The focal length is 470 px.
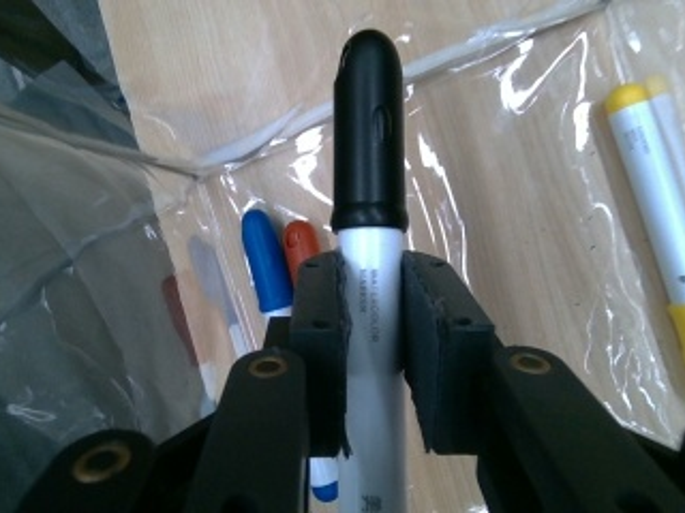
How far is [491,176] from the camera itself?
204mm

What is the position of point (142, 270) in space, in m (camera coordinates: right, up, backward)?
(-0.105, -0.007, -0.241)

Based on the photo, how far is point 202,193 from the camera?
225 millimetres

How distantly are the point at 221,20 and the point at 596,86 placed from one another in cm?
17.3

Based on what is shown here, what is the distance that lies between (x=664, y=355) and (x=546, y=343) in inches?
1.80

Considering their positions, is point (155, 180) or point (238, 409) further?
point (155, 180)

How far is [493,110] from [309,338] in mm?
166

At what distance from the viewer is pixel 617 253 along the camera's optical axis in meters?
0.196

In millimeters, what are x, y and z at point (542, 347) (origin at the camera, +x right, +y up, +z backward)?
(86, -39, -201)

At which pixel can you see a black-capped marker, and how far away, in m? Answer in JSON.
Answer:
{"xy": [371, 137], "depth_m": 0.106}

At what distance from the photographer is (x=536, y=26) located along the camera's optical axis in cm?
20.0

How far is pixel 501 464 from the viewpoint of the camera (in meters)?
0.069

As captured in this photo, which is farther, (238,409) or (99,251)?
(99,251)

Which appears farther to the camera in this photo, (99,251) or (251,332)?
(99,251)

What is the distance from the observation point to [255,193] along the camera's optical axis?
22.1 cm

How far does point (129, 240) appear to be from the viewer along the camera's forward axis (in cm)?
24.3

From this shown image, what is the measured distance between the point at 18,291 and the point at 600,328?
27.6 centimetres

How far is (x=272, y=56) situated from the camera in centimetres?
22.0

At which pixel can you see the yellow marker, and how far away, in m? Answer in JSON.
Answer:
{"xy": [677, 257], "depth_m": 0.180}
